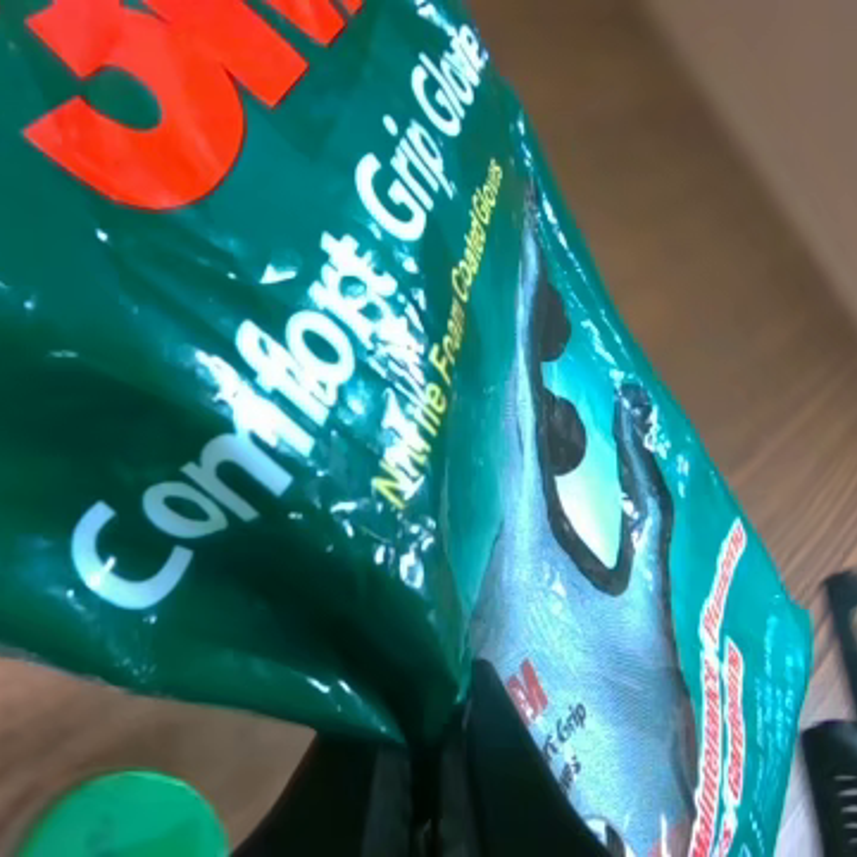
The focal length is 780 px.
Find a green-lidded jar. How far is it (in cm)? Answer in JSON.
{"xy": [129, 812], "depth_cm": 25.0}
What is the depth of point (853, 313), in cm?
80.2
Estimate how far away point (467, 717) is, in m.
0.08
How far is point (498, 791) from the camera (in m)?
0.06
